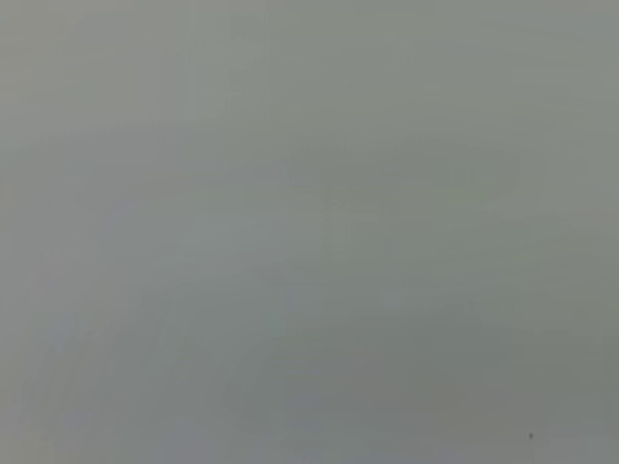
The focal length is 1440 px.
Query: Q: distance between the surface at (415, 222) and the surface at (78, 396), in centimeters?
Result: 13.1 cm
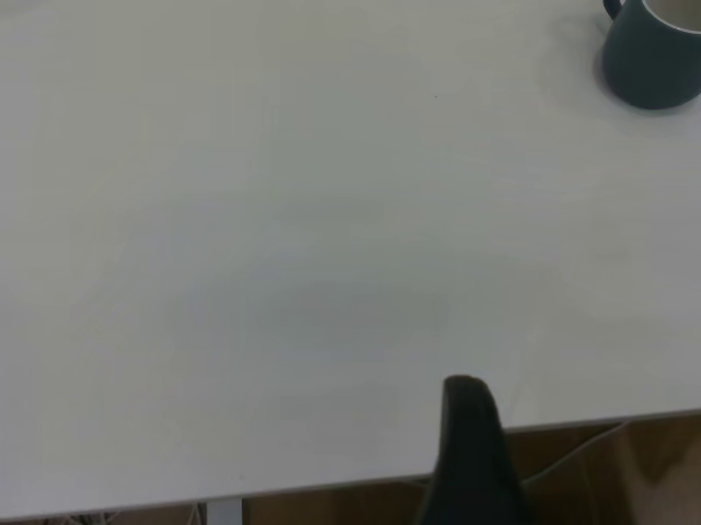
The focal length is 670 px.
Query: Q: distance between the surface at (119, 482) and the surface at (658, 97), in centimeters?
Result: 50.3 cm
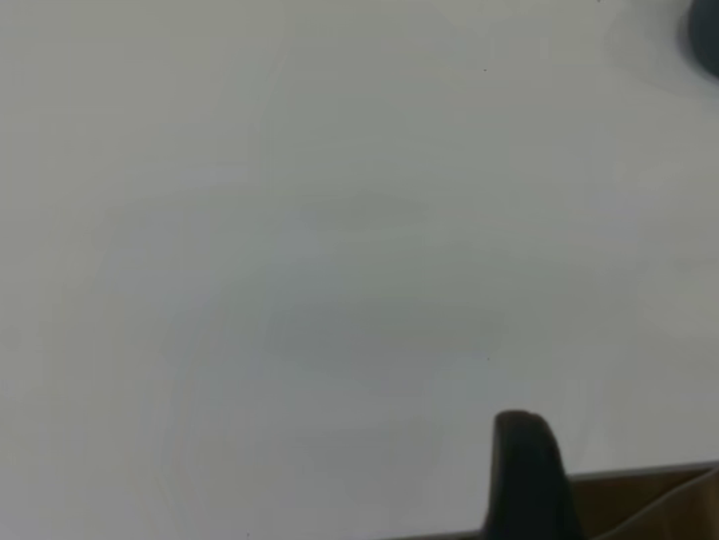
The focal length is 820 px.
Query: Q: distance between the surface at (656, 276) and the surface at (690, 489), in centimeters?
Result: 87.9 cm
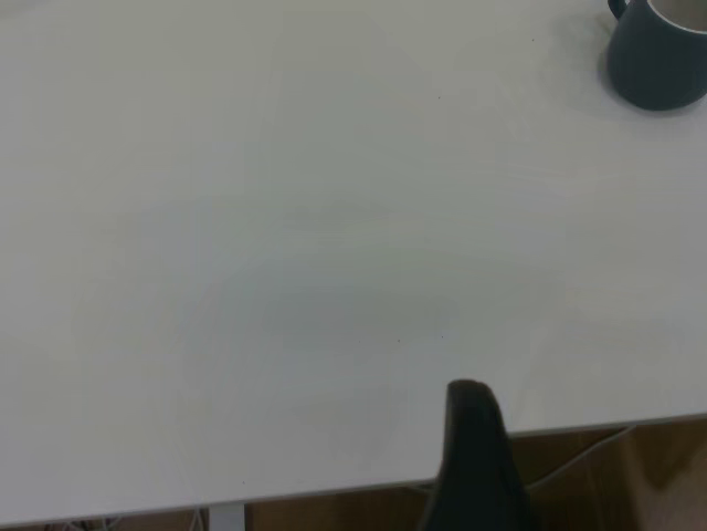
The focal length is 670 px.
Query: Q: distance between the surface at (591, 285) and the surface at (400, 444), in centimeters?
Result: 18.4 cm
